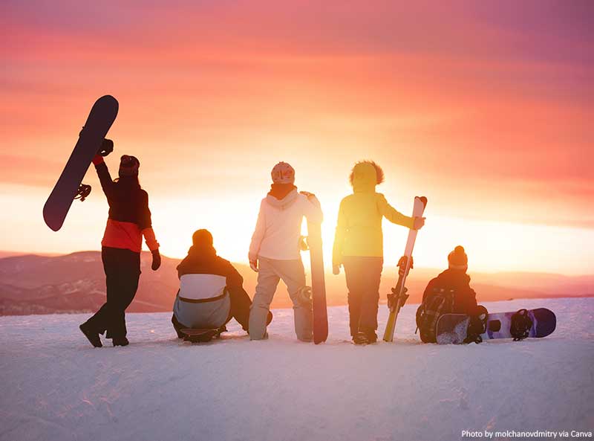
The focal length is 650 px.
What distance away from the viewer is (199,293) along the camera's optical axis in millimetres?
8195

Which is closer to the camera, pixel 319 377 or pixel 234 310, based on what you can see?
pixel 319 377

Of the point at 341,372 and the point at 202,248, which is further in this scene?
the point at 202,248

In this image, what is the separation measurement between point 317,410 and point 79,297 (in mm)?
12911

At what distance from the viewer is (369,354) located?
22.8 ft

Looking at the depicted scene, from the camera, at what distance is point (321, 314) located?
26.5 feet

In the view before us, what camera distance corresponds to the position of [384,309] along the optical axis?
13328 mm

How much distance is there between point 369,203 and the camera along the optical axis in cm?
839

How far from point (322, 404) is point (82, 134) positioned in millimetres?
4848

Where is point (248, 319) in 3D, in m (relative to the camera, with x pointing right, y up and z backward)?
(-0.64, -1.30, -8.52)

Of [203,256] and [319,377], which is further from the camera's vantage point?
[203,256]

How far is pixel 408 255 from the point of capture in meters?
8.59

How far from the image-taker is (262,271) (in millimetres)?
8219

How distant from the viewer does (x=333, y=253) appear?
27.7ft

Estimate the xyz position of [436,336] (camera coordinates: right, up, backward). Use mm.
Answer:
(1668, -1388, -7754)

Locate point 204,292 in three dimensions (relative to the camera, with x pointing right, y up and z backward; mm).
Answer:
(-1171, -912, -8195)

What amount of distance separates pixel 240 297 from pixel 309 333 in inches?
41.5

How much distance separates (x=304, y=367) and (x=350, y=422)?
111 cm

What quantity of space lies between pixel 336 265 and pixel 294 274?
2.11 ft

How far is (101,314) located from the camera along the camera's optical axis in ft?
26.3

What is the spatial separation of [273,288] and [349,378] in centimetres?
236
